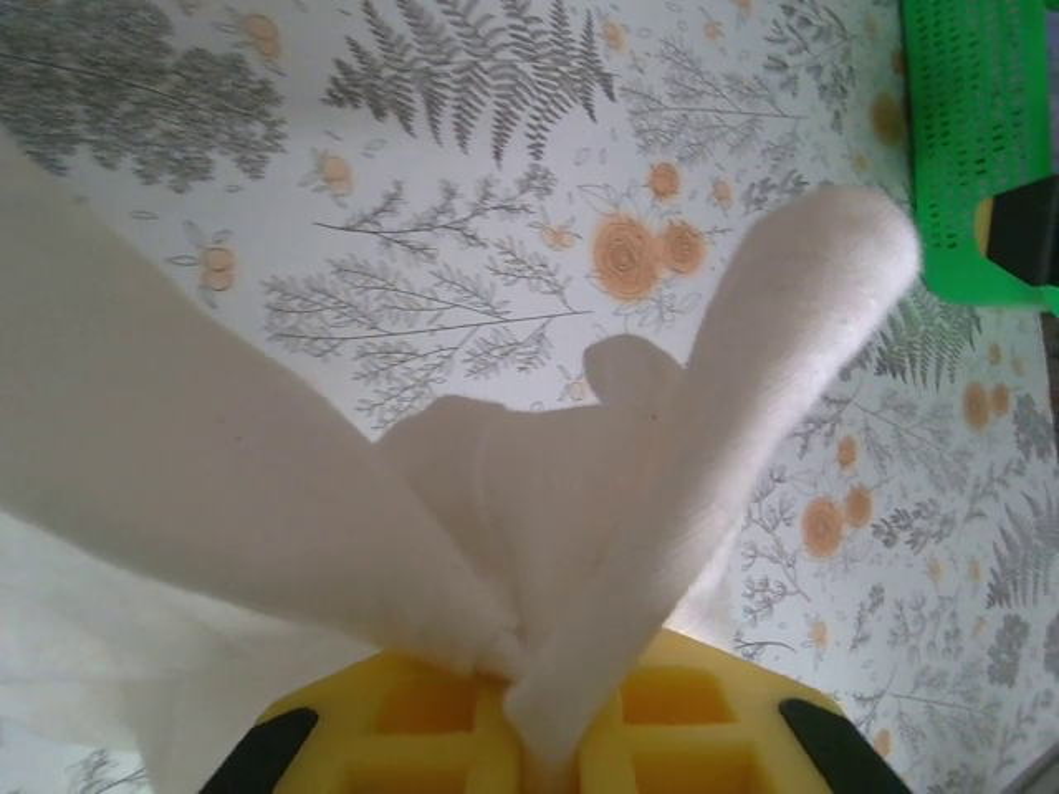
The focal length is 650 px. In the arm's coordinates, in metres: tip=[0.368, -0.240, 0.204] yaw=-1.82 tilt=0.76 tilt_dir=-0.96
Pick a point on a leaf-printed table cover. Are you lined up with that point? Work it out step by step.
Leaf-printed table cover: pixel (424, 197)
Where the gripper would land if lowered straight down: (296, 529)
Error right in the picture ≈ 0.051 m
Error up in the picture ≈ 0.142 m
Picture right, in the arm's axes = (cos(yaw), sin(yaw)) = (cos(-1.82), sin(-1.82)) = (-0.247, -0.969)
Picture up, in the arm's axes = (-sin(yaw), cos(yaw)) = (0.969, -0.247)
Move = error right · picture right + error up · picture up = 0.051 · (-0.247, -0.969) + 0.142 · (0.969, -0.247) = (0.125, -0.084) m
Goal = tip + move = (0.368, -0.240) + (0.125, -0.084) = (0.493, -0.324) m
Distance to move = √(0.125² + (-0.084)²) = 0.151 m
Lined up (within 0.02 m)? 0.151 ≥ 0.02, so no
